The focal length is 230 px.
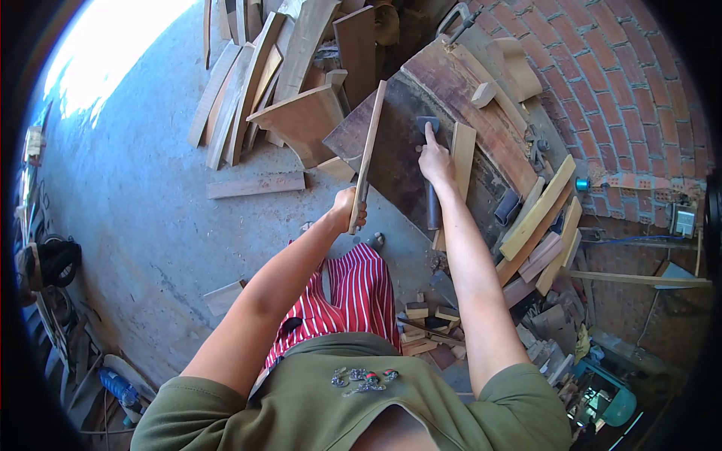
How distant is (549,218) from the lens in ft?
1.890

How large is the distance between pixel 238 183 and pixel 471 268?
1.077 m

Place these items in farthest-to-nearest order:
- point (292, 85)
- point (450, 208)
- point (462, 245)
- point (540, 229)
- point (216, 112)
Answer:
point (216, 112)
point (292, 85)
point (540, 229)
point (450, 208)
point (462, 245)

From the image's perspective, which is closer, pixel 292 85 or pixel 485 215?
pixel 485 215

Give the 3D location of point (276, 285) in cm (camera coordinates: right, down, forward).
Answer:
(-12.1, 7.6, 28.2)

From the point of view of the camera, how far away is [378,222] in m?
1.252

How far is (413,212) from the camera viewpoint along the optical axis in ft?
1.733

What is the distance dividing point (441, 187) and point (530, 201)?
38.0 centimetres

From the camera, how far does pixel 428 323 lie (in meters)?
1.364

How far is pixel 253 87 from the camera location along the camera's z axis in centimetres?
73.1

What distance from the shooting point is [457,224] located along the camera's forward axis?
1.190 ft

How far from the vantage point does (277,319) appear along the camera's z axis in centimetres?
27.5

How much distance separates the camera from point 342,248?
4.170 ft

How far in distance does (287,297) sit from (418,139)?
434 mm

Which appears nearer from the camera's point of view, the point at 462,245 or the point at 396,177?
the point at 462,245

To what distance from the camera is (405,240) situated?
1.345m

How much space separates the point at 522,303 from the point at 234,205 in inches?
53.82

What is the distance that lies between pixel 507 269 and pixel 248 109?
1.148 metres

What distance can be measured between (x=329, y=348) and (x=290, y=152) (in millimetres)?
1031

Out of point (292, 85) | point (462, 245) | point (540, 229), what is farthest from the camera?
point (292, 85)

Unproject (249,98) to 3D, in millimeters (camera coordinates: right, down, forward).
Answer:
(-497, -542, 765)

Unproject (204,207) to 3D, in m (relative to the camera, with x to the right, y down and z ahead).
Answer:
(-0.898, -0.109, 1.038)

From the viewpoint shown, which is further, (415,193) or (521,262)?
(521,262)
